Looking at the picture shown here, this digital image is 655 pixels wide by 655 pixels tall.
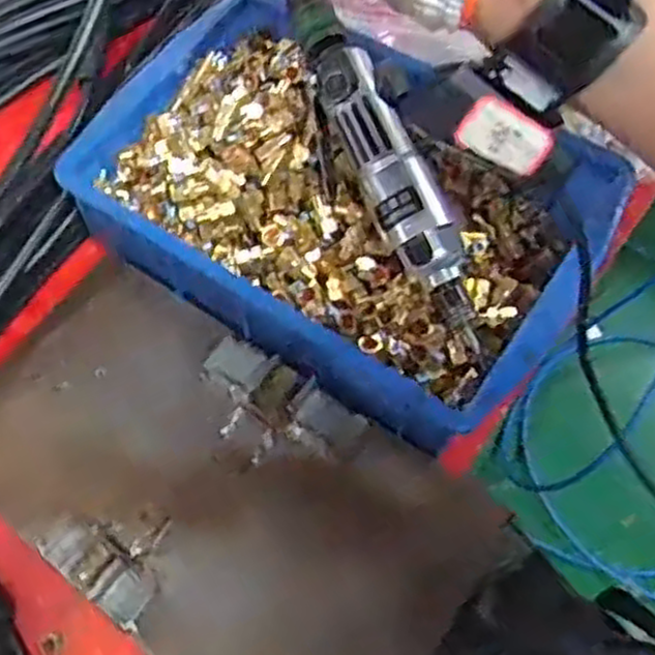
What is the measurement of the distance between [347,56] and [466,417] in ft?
0.727

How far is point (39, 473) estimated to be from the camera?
453mm

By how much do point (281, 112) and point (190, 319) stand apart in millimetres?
145

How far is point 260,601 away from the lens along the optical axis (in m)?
0.431

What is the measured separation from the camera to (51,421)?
1.531 feet

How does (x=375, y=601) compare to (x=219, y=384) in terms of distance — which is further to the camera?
(x=219, y=384)

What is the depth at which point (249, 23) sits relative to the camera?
21.46 inches

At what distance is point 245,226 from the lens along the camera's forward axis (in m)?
0.490

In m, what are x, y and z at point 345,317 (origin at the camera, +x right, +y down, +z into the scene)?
(0.008, -0.006, 0.452)

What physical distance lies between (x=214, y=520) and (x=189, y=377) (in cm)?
8.9

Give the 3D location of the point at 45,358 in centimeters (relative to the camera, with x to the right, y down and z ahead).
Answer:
(-17.8, 2.0, 47.9)

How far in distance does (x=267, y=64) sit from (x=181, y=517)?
0.301 metres

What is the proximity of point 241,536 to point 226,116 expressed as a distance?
25.4 cm

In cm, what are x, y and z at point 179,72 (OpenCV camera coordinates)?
(-10.1, -17.2, 52.3)

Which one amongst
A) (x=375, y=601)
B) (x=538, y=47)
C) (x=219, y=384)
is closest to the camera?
(x=538, y=47)

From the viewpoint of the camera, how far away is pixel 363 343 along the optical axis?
1.519 ft

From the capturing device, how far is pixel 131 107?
50.7 centimetres

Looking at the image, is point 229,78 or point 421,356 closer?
point 421,356

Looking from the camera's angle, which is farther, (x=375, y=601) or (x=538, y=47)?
(x=375, y=601)

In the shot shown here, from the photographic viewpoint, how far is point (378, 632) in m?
0.428

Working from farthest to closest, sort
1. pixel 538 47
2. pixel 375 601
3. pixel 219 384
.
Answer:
pixel 219 384
pixel 375 601
pixel 538 47

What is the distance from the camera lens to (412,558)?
0.447 m

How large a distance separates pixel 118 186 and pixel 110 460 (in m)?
0.170
